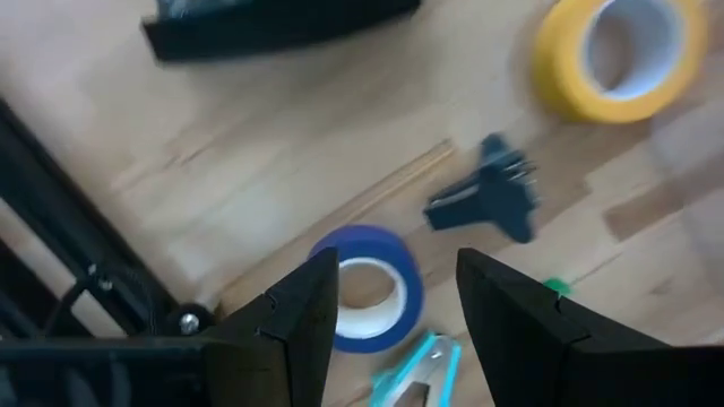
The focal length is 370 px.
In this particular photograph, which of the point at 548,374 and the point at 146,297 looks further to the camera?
the point at 146,297

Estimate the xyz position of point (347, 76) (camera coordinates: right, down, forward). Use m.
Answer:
(-0.009, -0.065, 0.182)

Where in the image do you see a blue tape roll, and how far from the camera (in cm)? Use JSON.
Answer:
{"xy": [368, 288], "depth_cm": 20.8}

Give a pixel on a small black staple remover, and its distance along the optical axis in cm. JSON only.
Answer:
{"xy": [487, 204], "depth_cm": 15.8}

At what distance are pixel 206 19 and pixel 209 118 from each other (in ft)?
0.150

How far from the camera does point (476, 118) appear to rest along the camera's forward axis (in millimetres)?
188

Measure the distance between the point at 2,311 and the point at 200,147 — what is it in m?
0.133

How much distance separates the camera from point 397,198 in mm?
197

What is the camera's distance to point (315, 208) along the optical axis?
19.6 cm

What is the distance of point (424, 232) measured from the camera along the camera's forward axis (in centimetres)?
20.1

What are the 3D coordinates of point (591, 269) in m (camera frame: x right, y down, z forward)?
(0.131, 0.036, 0.210)

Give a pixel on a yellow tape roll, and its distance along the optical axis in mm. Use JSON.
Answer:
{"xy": [617, 57], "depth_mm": 184}

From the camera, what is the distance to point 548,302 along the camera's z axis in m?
0.071

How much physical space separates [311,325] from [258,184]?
0.435 ft

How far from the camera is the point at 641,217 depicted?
20.4cm

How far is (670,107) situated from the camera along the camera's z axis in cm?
19.4

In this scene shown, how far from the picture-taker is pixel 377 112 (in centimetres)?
18.6

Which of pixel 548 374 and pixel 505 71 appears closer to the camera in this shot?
pixel 548 374

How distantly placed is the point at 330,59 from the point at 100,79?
4.50 inches

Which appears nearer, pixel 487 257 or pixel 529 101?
pixel 487 257
